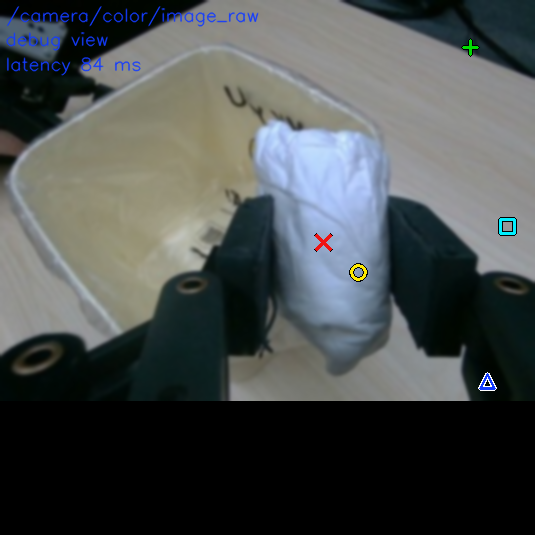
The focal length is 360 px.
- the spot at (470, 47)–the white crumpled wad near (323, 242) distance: 70.7 inches.
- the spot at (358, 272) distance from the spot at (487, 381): 1.4 inches.
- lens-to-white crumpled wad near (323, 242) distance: 3.6 inches.
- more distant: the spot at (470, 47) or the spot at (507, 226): The spot at (470, 47).
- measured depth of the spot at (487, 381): 2.4 inches.
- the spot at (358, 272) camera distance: 3.5 inches.
